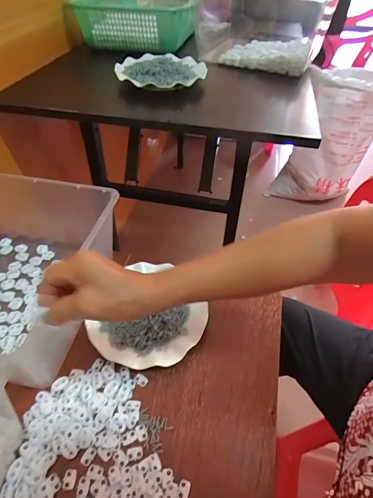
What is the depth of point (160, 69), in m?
0.634
